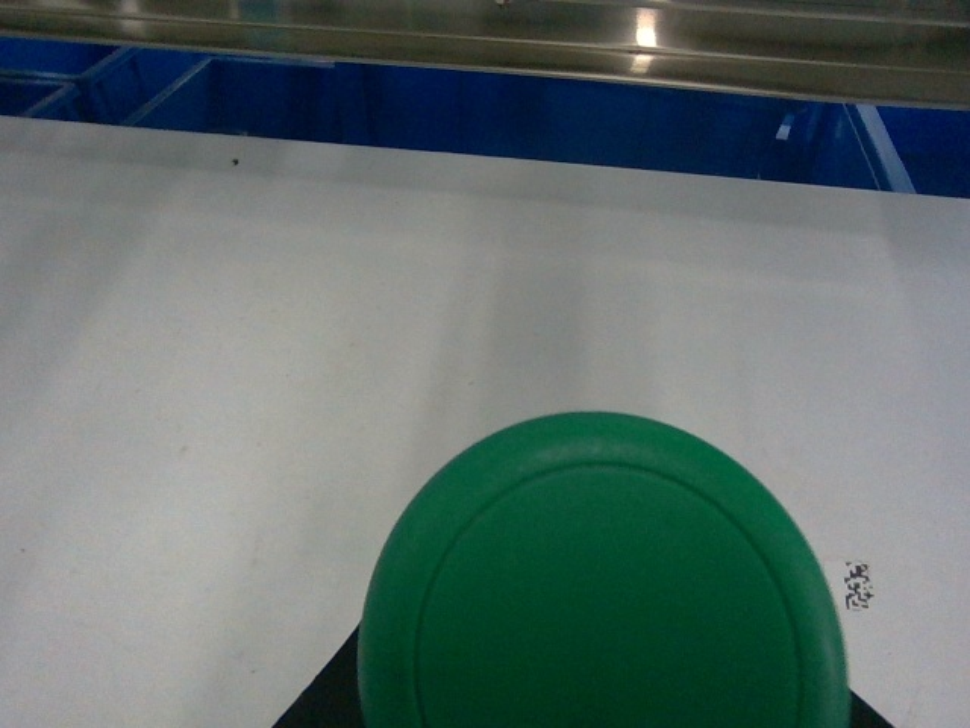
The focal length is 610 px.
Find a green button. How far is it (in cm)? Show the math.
Position in the image: (602, 584)
Edges: (375, 570), (822, 570)
Size in the image = 822 - 375 = 447 px
Actual size ≈ 5.2 cm
Distance = focal length * actual size / size in the image = 610 * 5.2 / 447 = 7.1 cm
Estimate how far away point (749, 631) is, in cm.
6.4
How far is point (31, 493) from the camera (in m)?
0.260
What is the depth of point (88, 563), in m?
0.244
